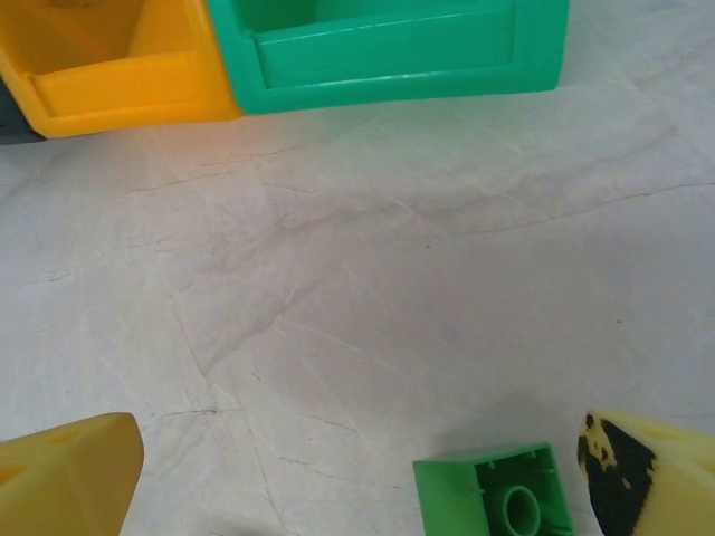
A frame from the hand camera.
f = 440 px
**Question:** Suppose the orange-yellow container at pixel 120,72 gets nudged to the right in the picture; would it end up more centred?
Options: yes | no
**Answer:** yes

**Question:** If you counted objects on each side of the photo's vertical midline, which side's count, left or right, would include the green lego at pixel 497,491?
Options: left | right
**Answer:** right

